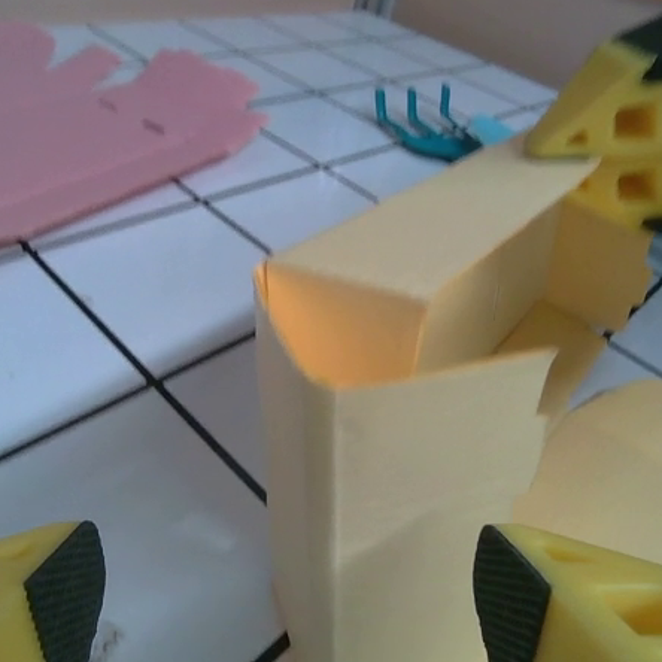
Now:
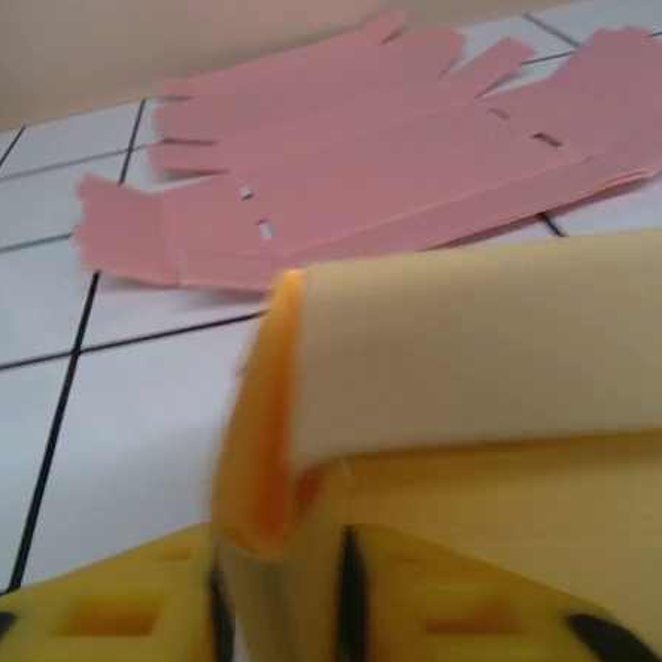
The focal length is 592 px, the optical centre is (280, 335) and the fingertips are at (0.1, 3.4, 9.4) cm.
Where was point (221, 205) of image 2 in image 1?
out of view
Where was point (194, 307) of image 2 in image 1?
out of view
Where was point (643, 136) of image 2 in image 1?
[216, 127]
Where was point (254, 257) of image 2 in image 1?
out of view
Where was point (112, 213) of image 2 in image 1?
out of view
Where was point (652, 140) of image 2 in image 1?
[223, 129]
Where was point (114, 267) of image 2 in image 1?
out of view
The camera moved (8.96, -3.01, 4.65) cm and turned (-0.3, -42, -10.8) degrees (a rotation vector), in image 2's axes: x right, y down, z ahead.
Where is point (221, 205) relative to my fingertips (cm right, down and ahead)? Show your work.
Match in image 1: out of view, so can't triangulate
Estimated depth ≈ 30.3 cm
Right of the camera = (x - centre x) · depth / focal length = (221 - 280) · 30.3 / 592 = -3.0 cm
Down from the camera = (y - centre y) · depth / focal length = (205 - 335) · 30.3 / 592 = -6.7 cm
From the fingertips = (right, down, depth) - fingertips = (-3.0, -6.7, 30.3) - (0.1, 3.4, 9.4) = (-3.1, -10.1, 20.9) cm
Between the fingers? no
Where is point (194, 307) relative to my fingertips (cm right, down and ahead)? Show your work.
Match in image 1: out of view, so can't triangulate
Estimated depth ≈ 24.5 cm
Right of the camera = (x - centre x) · depth / focal length = (194 - 280) · 24.5 / 592 = -3.6 cm
Down from the camera = (y - centre y) · depth / focal length = (307 - 335) · 24.5 / 592 = -1.2 cm
From the fingertips = (right, down, depth) - fingertips = (-3.6, -1.2, 24.5) - (0.1, 3.4, 9.4) = (-3.7, -4.6, 15.1) cm
Between the fingers? no
